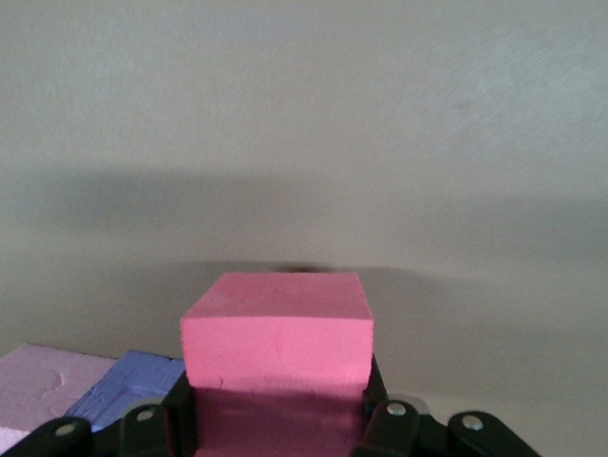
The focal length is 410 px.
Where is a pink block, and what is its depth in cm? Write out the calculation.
Position in the image: (279, 344)
Edges: (187, 372), (369, 372)
Size in the image = 369 − 187 = 182 px
Real size ≈ 5.6 cm
Distance from the camera = focal length × real size / size in the image = 410 × 5.6 / 182 = 12.6 cm
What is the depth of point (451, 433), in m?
0.10
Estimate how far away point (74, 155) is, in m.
0.21
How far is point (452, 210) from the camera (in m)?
0.20
